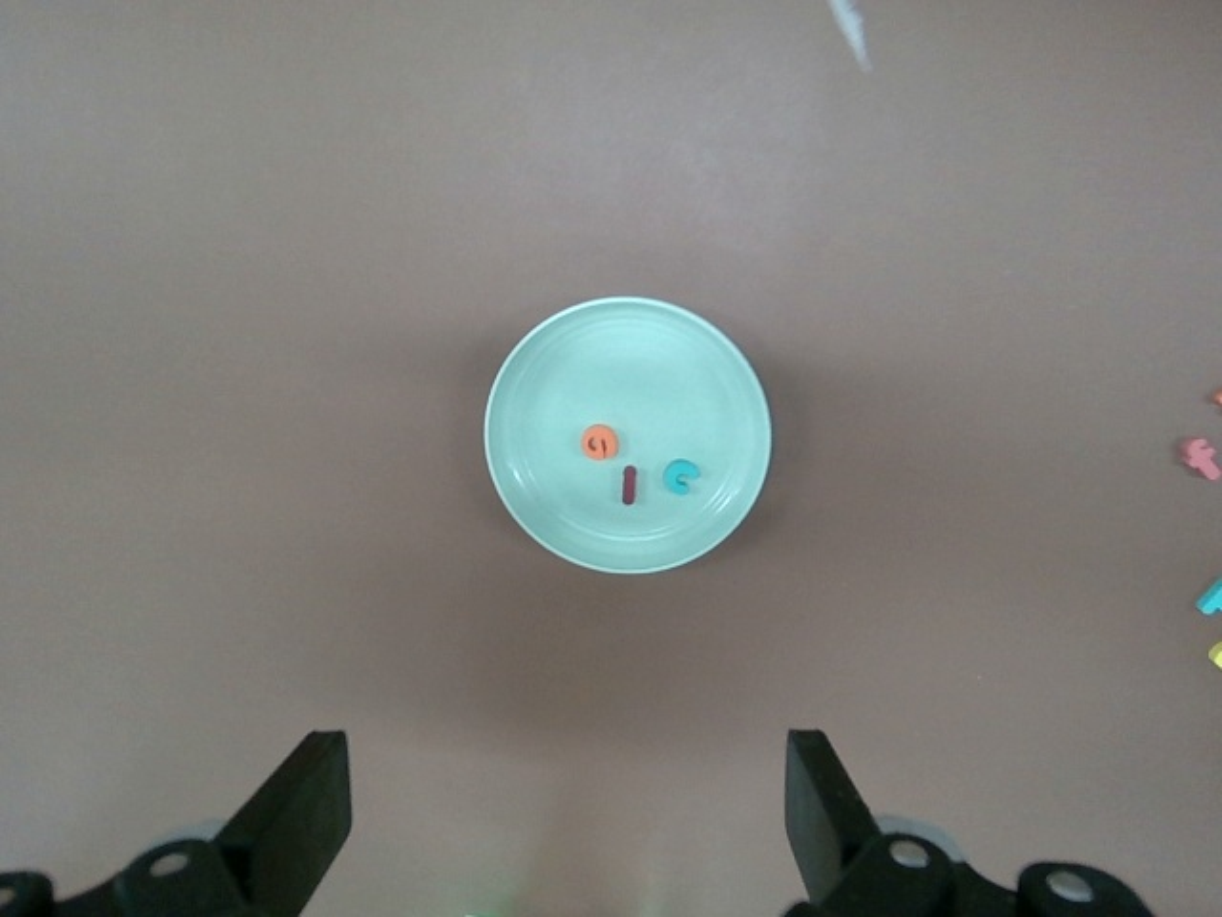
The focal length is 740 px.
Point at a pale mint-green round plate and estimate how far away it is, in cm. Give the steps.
Position in the image: (638, 367)
Edges: (485, 435), (770, 435)
Span in pixels = 770 − 485 = 285 px
True span ≈ 19.7 cm
Depth = focal length × true span ÷ span in pixels = 740 × 19.7 ÷ 285 = 51.2 cm
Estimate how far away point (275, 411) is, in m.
0.552
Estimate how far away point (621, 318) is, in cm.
50.3
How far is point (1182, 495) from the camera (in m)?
0.518
